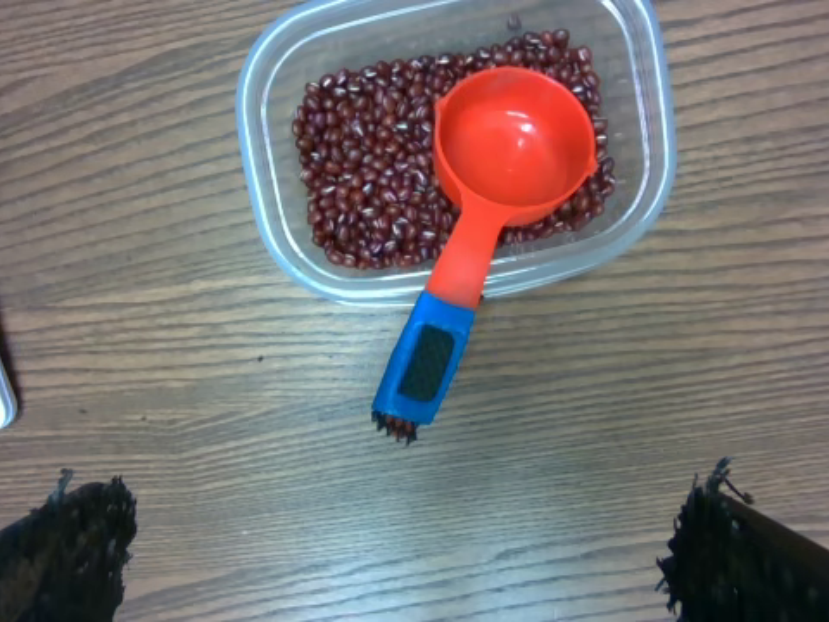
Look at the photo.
The gap from the gripper tips to the red-orange scoop at (x=510, y=147) is around eighteen centimetres.
